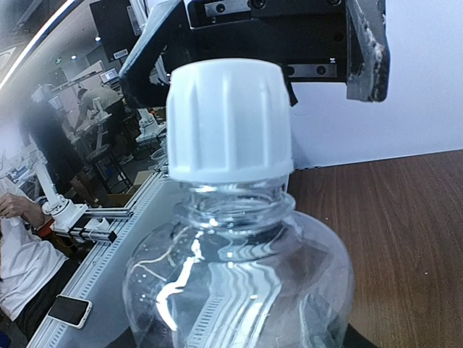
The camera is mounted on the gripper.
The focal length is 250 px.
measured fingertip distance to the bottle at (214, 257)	41 millimetres.
